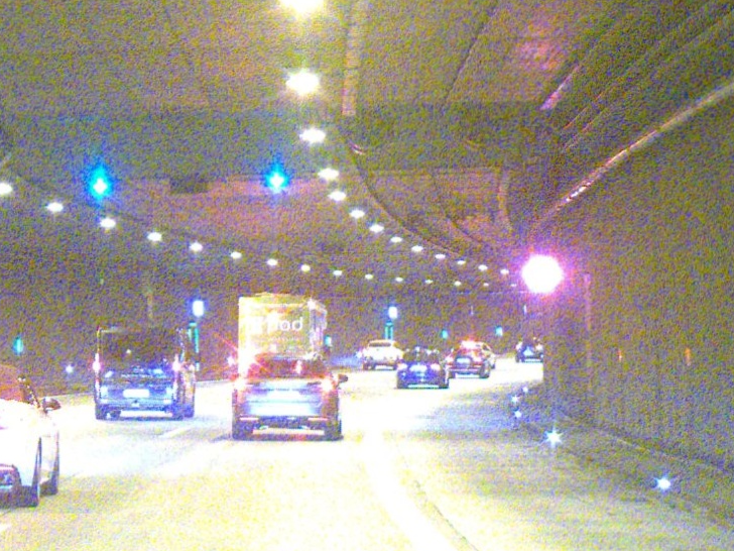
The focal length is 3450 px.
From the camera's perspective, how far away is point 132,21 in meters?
38.3

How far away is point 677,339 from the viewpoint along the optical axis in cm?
4702

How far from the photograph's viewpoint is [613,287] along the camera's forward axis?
60.6 m

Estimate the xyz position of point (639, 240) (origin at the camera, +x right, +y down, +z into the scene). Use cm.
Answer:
(427, -53, 5445)

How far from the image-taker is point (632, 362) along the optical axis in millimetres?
55487

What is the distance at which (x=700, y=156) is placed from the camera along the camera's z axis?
1714 inches

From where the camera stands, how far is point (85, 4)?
35.8m

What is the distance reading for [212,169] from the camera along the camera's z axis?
232 feet

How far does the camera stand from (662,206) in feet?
162

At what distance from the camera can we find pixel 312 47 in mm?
42377
